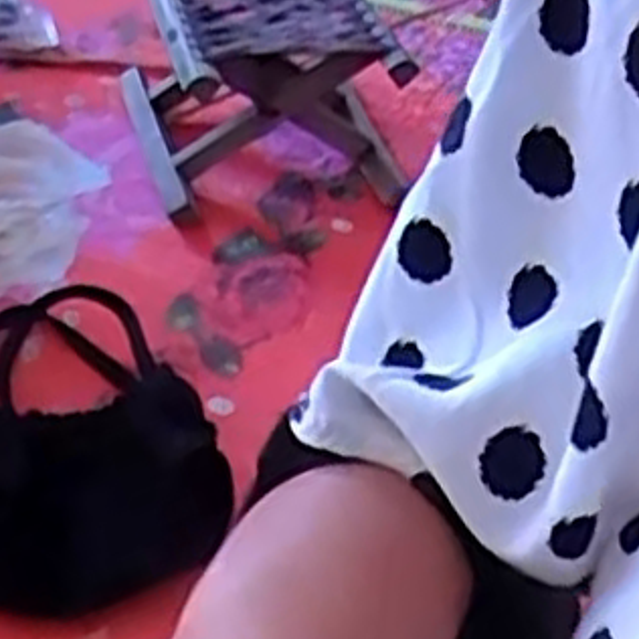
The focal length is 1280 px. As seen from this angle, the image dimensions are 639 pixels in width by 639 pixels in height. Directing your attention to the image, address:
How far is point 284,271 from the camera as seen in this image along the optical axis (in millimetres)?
1172

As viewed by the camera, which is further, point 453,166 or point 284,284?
point 284,284

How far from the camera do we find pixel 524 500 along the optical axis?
0.963 ft

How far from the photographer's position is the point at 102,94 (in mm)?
1366

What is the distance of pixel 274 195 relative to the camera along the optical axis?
1.256 m

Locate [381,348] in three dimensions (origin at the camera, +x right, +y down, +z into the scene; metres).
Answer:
(0.016, 0.008, 0.341)

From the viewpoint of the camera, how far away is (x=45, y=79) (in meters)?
1.365

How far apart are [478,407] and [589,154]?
0.064m

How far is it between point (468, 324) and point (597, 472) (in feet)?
0.212

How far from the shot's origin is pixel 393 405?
0.297 metres

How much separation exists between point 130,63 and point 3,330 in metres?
0.480

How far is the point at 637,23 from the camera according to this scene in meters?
0.274

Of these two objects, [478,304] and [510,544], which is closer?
[510,544]

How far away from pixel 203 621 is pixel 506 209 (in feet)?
0.402

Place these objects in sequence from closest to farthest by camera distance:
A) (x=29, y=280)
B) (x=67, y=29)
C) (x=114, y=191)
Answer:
(x=29, y=280) < (x=114, y=191) < (x=67, y=29)

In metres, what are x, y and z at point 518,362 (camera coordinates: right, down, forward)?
(0.046, 0.010, 0.295)

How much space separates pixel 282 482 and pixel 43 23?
3.974 feet

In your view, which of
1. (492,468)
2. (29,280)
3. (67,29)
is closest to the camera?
(492,468)

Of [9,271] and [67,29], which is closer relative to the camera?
[9,271]

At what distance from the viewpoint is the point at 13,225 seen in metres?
1.164

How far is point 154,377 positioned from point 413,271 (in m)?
0.654

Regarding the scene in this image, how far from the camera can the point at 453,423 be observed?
0.291 metres

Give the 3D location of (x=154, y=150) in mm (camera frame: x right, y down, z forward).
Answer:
(-169, -173, 1294)
